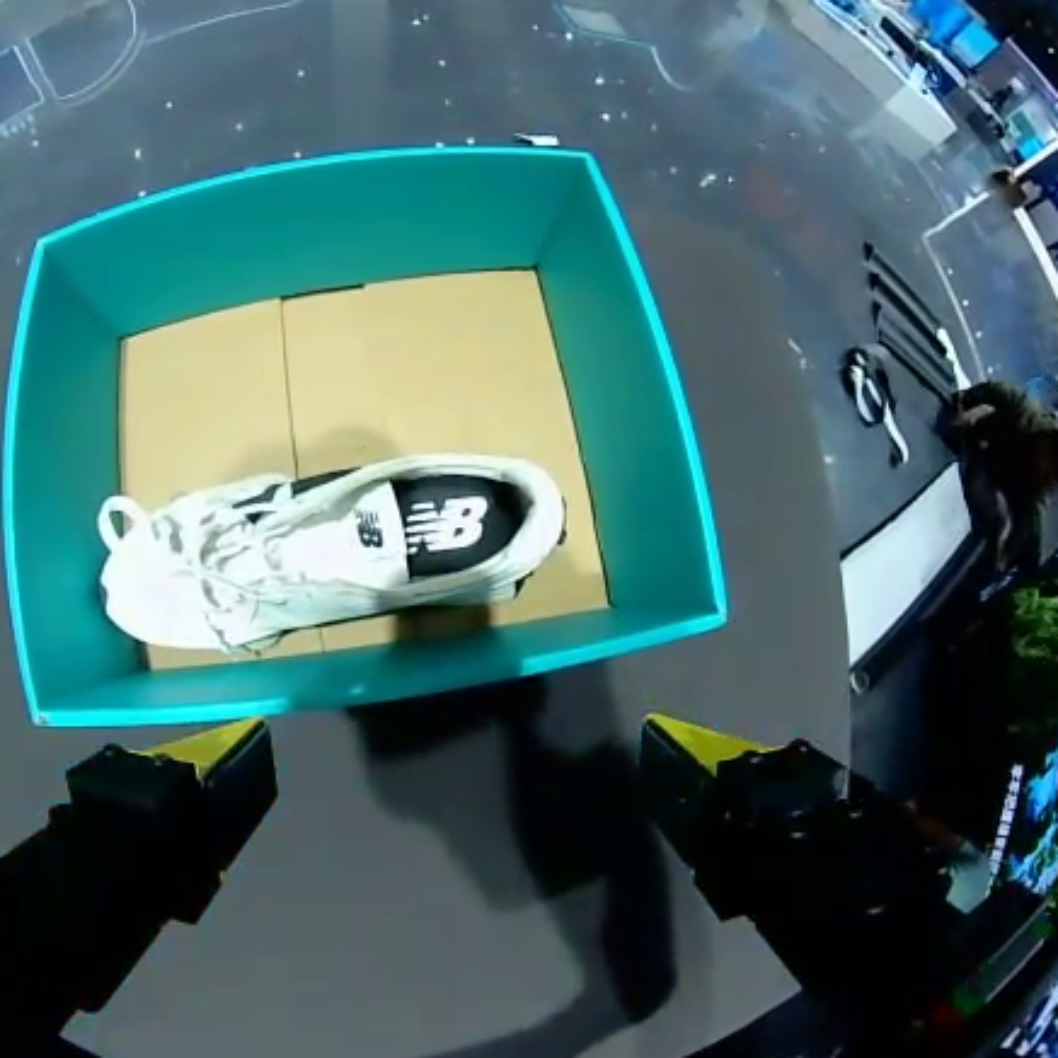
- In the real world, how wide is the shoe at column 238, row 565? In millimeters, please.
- 74mm.
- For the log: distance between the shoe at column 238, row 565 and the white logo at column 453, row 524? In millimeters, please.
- 128mm.
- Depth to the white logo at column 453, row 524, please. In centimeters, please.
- 31.0cm.
